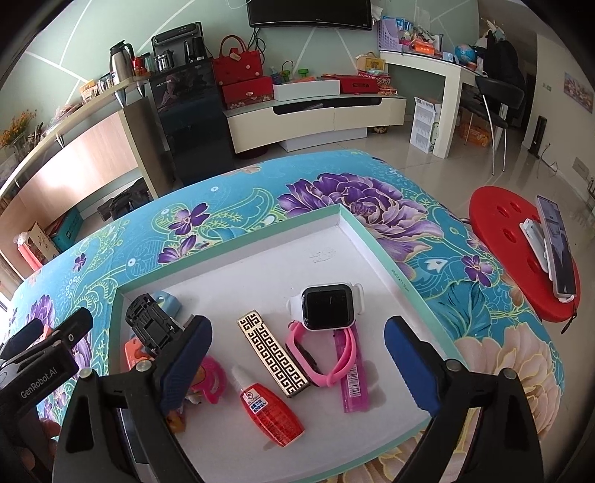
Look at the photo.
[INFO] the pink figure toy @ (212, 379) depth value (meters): 0.141
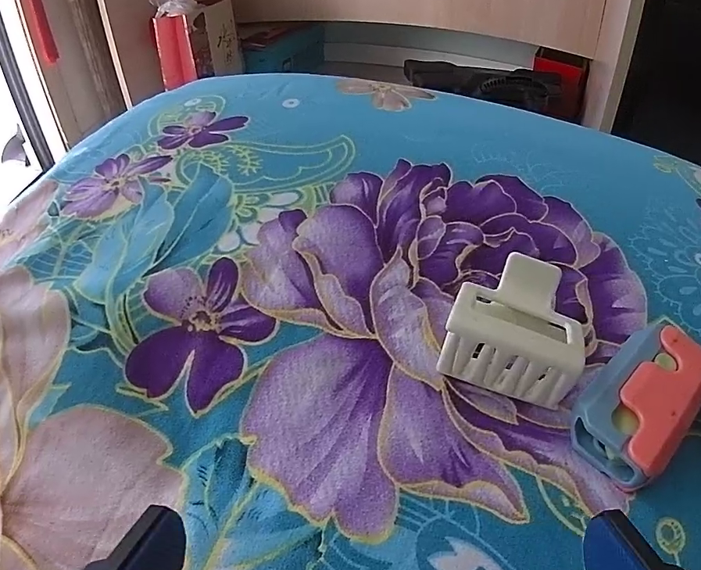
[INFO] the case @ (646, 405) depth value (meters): 0.144
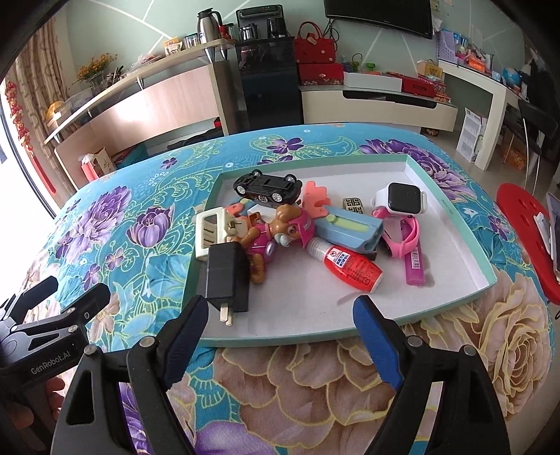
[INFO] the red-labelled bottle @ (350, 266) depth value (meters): 0.175
